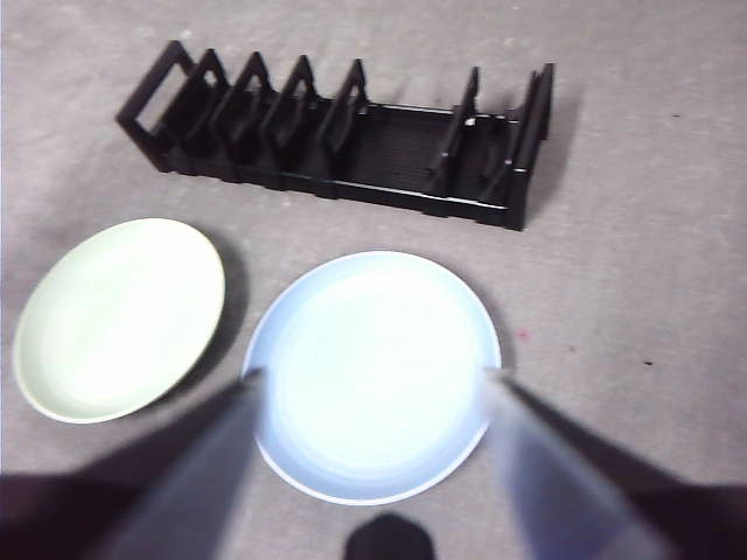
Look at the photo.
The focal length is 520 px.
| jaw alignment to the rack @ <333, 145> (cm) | left 4.6 / up 1.0 |
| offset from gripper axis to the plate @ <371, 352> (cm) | left 0.8 / down 13.9 |
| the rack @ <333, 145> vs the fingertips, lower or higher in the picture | higher |
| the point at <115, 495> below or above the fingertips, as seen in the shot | below |
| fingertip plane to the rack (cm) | 39.2 |
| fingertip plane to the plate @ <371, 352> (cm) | 26.1 |
